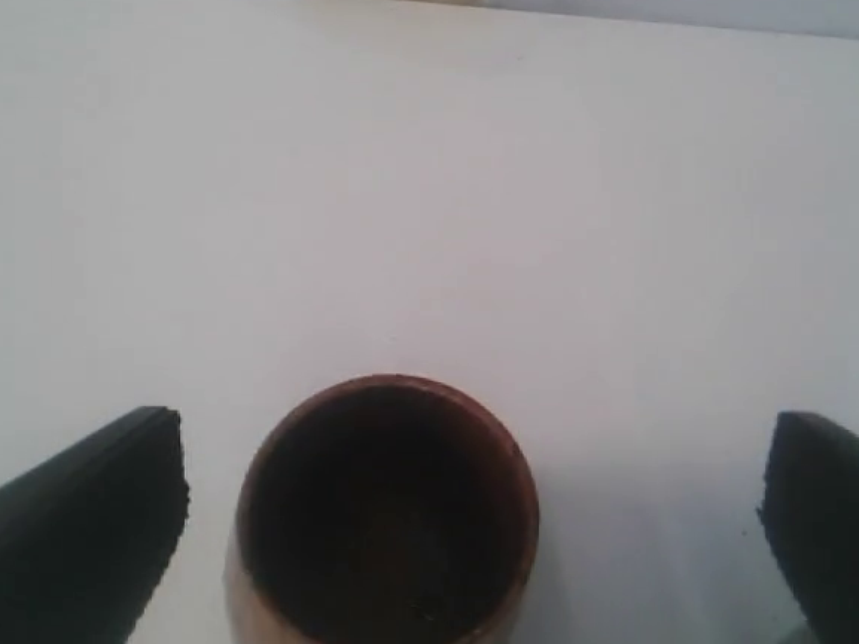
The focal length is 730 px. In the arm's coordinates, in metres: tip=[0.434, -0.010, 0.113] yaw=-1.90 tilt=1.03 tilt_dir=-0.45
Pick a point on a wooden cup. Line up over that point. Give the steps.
Wooden cup: pixel (384, 527)
Where the gripper would land: (387, 616)
Offset right in the picture ≈ -0.003 m
Offset up in the picture ≈ 0.024 m
Picture right, in the arm's axes = (cos(yaw), sin(yaw)) = (cos(-1.90), sin(-1.90)) = (-0.323, -0.946)
Picture up, in the arm's axes = (-sin(yaw), cos(yaw)) = (0.946, -0.323)
Move = offset right * picture right + offset up * picture up = -0.003 * (-0.323, -0.946) + 0.024 * (0.946, -0.323) = (0.024, -0.005) m
Target = tip + move = (0.434, -0.010) + (0.024, -0.005) = (0.458, -0.015) m
Length of the move = sqrt(0.024^2 + (-0.005)^2) = 0.025 m
Already lined up (within 0.02 m)? 0.025 >= 0.02, so no
